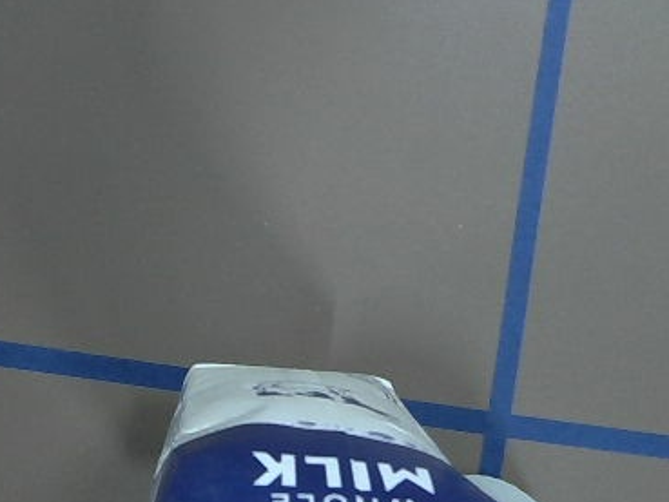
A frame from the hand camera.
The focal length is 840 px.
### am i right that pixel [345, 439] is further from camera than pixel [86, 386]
No.

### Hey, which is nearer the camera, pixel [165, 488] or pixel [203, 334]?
Pixel [165, 488], it seems.

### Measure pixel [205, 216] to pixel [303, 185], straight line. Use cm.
4 cm or so.

